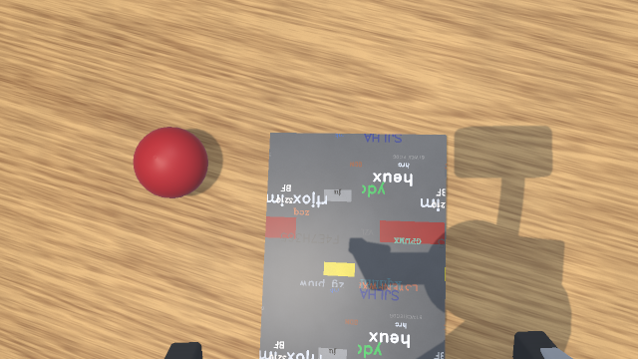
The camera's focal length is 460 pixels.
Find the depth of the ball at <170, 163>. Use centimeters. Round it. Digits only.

34

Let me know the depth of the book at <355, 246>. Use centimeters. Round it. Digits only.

36

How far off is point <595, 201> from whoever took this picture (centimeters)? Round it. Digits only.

35

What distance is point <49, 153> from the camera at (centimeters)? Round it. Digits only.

41

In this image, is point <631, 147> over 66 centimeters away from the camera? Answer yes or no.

no

